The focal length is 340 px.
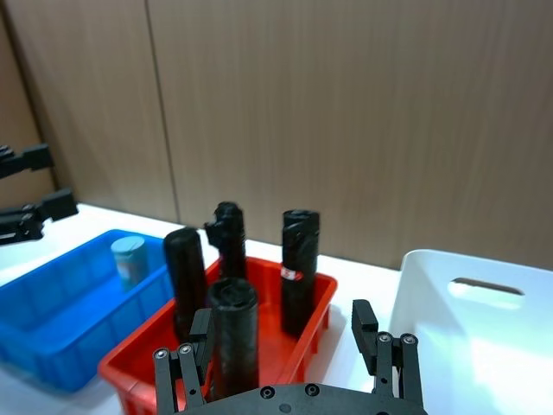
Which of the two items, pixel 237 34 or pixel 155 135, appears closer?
pixel 237 34

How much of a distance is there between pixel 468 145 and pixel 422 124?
0.223ft

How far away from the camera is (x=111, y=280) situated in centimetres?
56.8

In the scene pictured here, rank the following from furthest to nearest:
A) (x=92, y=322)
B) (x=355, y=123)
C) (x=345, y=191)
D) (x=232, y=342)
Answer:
1. (x=345, y=191)
2. (x=355, y=123)
3. (x=92, y=322)
4. (x=232, y=342)

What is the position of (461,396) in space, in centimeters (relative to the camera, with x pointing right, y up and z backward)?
(20.2, -20.4, -36.4)

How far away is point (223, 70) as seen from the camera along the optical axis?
58.3 cm

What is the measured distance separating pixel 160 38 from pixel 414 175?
49.9 centimetres

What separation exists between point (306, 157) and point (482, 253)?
0.314 meters

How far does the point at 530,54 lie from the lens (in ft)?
1.334

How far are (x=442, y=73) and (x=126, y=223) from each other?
27.09 inches

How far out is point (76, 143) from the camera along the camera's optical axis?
2.627 feet

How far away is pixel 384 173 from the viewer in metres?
0.534

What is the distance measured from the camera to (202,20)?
0.565 meters

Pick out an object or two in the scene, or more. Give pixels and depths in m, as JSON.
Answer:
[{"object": "jar", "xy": [130, 258], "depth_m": 0.503}]

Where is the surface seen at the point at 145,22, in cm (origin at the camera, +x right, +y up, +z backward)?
(-23.2, 33.4, -60.5)

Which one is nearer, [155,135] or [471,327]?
[471,327]

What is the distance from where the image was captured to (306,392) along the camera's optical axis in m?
0.107

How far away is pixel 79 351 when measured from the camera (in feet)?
1.195
